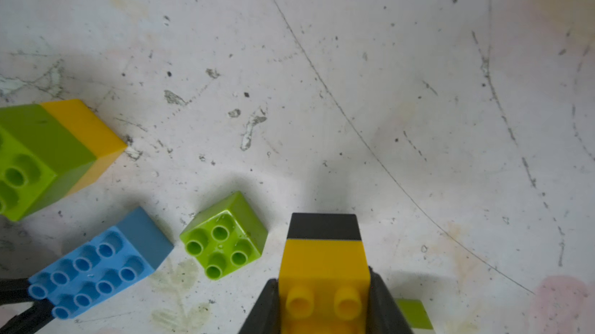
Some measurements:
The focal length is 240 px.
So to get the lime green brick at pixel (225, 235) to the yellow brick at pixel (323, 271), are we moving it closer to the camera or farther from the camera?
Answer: closer
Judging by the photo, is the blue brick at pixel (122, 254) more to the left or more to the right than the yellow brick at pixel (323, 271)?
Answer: left
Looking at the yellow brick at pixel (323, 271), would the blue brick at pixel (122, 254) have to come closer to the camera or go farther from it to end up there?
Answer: closer
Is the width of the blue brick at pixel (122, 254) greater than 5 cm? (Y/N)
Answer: N
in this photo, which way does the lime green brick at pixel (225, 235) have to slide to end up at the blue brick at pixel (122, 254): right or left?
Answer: left
